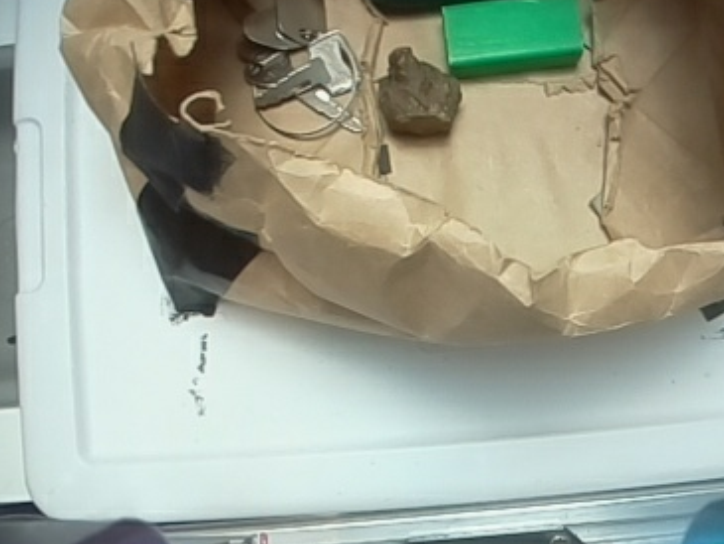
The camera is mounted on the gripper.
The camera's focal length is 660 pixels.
Q1. What is the distance between the camera and the point at 108,324, in cm?
A1. 30.6

Q2. How distant is the point at 623,388 from the point at 510,278, in cm?
A2. 12.3

Q3. closest to cam between the point at 389,485 and the point at 510,278?
A3. point at 510,278

Q4. Distance of the point at 403,141 from the lens, in cm?
A4. 30.5

Q5. What is the distance between the camera and the point at 623,388, in cm?
A5. 27.6

Q6. i need the depth for the point at 429,485
(in cm)
A6. 27.8

Q7. Where along the depth axis is the point at 711,193, counting from the camera, in cm?
A7. 28.6

Q8. Could you work out the distance between the point at 429,485 and the point at 389,485, in cm?
A8. 1.7

